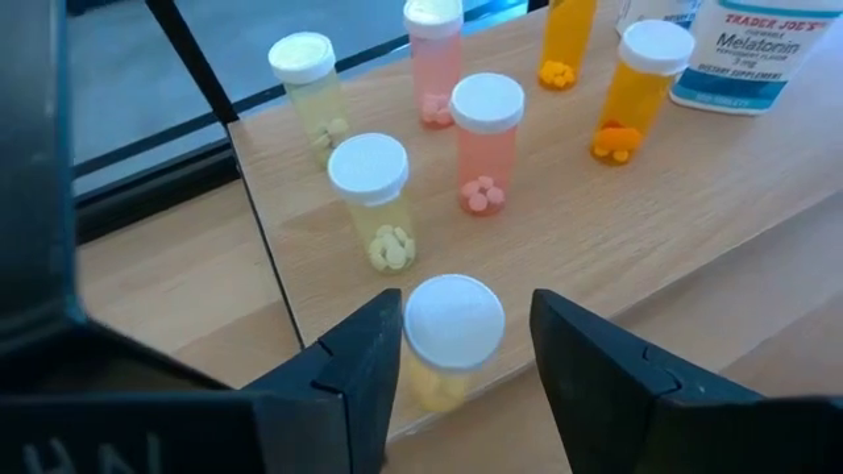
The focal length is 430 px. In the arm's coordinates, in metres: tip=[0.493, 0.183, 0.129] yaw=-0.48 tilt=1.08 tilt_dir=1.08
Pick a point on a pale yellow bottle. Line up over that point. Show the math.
Pale yellow bottle: at (452, 335)
Spot straight below the gripper: (463, 322)
Offset right in the picture ≈ -0.003 m
Offset up in the picture ≈ -0.004 m
Picture right, in the arm's axes = (cos(yaw), sin(yaw)) = (cos(-0.48), sin(-0.48)) = (0.887, -0.462)
Picture up, in the arm's axes = (-sin(yaw), cos(yaw)) = (0.462, 0.887)
Move = offset right · picture right + offset up · picture up = -0.003 · (0.887, -0.462) + (-0.004) · (0.462, 0.887) = (-0.005, -0.002) m
Target = tip + move = (0.493, 0.183) + (-0.005, -0.002) = (0.488, 0.181) m
Distance to move = √((-0.005)² + (-0.002)²) = 0.005 m
Lined up already (within 0.02 m)? 0.005 < 0.02, so yes
